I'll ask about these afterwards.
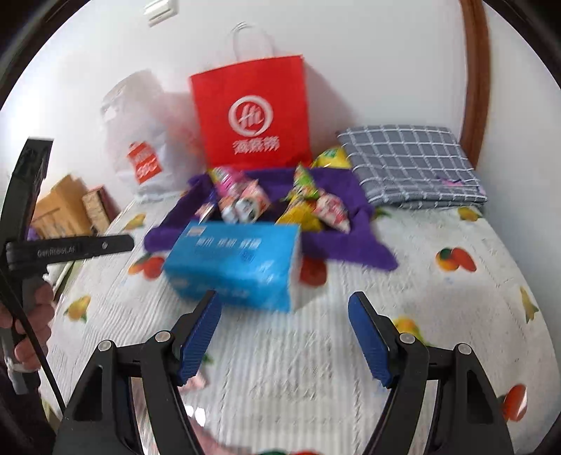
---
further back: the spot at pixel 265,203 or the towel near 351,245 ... The spot at pixel 265,203.
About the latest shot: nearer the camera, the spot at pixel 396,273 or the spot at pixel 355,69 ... The spot at pixel 396,273.
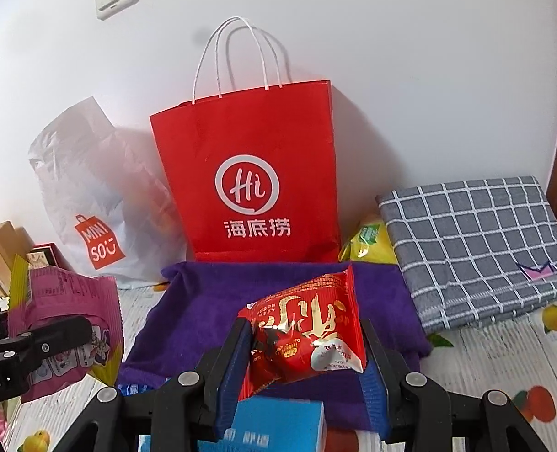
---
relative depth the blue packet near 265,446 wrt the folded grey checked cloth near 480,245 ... -176 millimeters.
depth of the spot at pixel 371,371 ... 78 millimeters.
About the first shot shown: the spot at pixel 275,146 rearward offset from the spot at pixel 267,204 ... 81 millimeters.
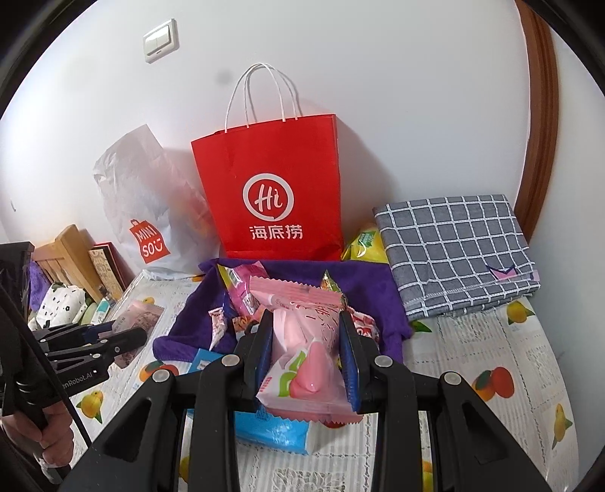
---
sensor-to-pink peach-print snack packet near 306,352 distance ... 89 millimeters.
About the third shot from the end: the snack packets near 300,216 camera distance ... 271 millimeters.
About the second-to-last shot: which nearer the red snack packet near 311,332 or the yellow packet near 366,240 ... The red snack packet.
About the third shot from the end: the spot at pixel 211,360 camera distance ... 192 millimeters.
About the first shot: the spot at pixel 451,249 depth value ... 267 millimeters.
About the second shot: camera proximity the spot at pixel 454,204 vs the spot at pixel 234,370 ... The spot at pixel 234,370.
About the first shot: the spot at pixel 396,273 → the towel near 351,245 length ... 73 millimeters.
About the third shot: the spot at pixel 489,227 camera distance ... 373 millimeters.
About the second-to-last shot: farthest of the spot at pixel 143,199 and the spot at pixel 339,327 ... The spot at pixel 143,199.
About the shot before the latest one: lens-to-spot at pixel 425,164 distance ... 413 millimeters.
